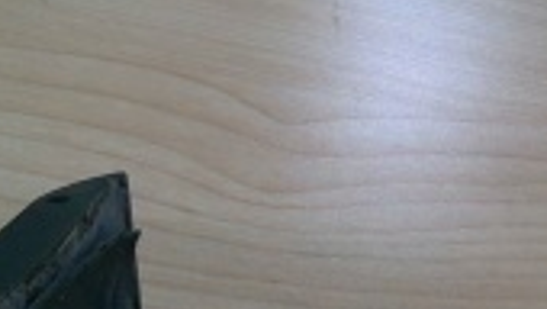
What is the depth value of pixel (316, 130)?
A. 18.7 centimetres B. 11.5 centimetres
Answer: A. 18.7 centimetres
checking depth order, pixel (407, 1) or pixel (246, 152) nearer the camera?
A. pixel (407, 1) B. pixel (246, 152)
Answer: B. pixel (246, 152)
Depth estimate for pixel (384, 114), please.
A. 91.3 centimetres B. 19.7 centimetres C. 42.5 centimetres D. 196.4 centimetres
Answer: B. 19.7 centimetres
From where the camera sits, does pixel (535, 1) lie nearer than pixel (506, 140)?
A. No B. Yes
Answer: A. No
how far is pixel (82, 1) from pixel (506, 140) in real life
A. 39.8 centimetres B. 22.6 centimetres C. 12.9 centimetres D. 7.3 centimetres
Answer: C. 12.9 centimetres
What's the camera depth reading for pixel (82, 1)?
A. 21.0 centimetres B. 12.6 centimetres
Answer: A. 21.0 centimetres
